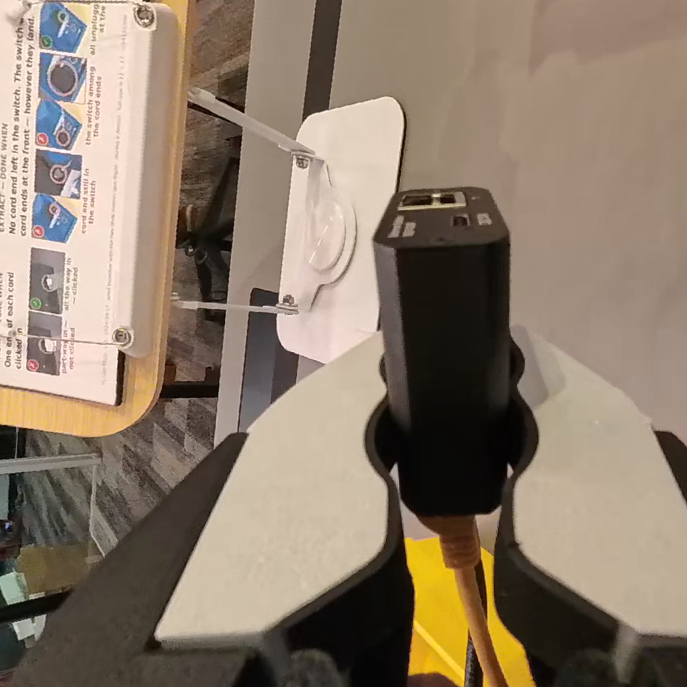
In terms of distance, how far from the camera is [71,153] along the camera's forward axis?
38.9 cm

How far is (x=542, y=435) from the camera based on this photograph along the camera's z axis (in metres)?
0.09

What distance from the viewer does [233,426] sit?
2.210 feet

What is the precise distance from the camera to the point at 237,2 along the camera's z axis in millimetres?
2469

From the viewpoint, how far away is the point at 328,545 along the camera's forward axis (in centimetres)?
7.3

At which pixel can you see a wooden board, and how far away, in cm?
[174, 181], 38.4 cm

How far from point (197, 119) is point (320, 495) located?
9.857 ft

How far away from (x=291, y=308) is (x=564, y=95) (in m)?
0.30

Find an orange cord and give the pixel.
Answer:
(472, 603)

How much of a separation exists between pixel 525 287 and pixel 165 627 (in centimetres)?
30.0

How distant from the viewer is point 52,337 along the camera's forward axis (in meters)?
0.40

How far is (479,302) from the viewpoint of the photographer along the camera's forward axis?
82mm

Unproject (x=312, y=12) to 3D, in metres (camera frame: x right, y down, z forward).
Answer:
(-0.019, -0.317, 0.556)

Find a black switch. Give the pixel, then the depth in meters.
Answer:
[448, 335], 0.085 meters

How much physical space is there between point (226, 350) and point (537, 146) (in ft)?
1.56

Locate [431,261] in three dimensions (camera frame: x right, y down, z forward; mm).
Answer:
(14, -12, 80)

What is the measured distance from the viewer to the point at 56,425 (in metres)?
0.41
